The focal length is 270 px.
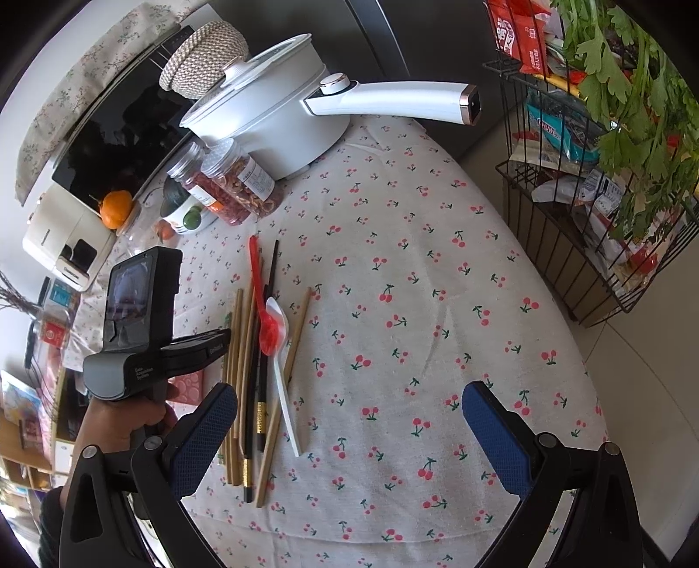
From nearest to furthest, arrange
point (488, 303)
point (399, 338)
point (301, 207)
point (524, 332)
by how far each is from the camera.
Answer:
point (524, 332) < point (488, 303) < point (399, 338) < point (301, 207)

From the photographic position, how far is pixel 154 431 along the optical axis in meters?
0.149

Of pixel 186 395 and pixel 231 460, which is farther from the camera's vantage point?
pixel 186 395

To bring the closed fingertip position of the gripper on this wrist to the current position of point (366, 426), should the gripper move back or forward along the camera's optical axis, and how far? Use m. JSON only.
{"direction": "forward", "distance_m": 0.075}

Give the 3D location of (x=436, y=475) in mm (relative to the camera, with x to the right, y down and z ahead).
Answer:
(62, 124, 164)

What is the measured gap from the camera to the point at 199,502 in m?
0.233

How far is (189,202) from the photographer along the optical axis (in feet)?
1.160

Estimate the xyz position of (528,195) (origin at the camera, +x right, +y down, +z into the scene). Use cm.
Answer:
(26.4, -16.7, 31.3)

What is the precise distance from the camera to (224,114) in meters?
0.239

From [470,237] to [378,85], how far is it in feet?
0.611

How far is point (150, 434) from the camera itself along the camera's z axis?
14.3 centimetres

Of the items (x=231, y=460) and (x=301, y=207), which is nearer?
(x=231, y=460)

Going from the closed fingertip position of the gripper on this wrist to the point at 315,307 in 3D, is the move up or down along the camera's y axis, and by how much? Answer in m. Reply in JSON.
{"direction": "up", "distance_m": 0.036}

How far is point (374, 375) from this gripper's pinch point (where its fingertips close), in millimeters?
94

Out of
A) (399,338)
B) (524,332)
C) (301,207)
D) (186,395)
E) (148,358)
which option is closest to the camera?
(148,358)

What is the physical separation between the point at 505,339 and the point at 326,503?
0.202 meters

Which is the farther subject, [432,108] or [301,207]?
[301,207]

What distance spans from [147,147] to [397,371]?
26.11 inches

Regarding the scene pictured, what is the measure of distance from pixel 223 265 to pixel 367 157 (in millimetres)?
254

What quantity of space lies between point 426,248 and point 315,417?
0.604 feet

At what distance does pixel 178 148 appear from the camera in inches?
17.83

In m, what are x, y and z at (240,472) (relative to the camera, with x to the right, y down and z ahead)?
(-0.119, 0.176, 0.231)

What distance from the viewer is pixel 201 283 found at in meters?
0.368

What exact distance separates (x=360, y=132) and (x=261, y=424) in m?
0.413

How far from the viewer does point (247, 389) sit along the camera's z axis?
0.259 m

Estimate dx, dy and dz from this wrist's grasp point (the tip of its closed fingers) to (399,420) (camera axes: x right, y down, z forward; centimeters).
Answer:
(3.6, 5.1, 6.7)

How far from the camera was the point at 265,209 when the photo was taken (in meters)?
0.351
